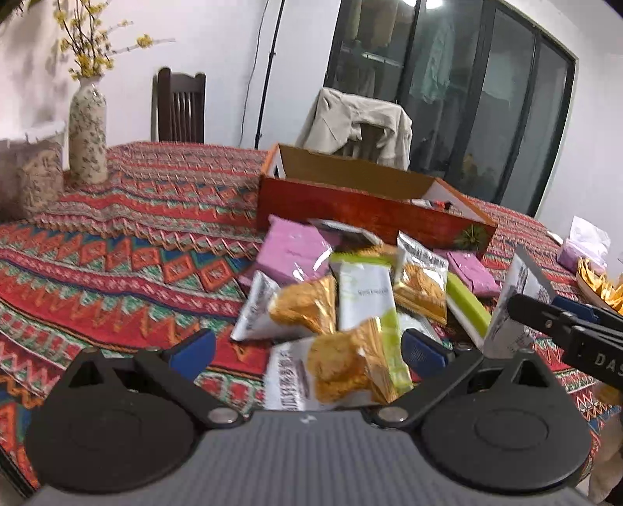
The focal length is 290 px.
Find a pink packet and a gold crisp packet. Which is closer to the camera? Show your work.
Pink packet: pixel (295, 252), depth ~ 25.7 cm
Gold crisp packet: pixel (308, 304), depth ~ 20.4 cm
Compare the depths: 20.4 < 25.7
Closer to the camera: gold crisp packet
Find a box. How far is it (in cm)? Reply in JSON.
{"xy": [303, 185], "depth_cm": 31.3}
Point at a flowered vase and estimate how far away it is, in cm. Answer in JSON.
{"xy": [87, 113], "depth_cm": 31.5}
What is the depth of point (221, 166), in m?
0.56
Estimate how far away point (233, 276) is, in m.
0.26
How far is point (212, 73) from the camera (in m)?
1.10
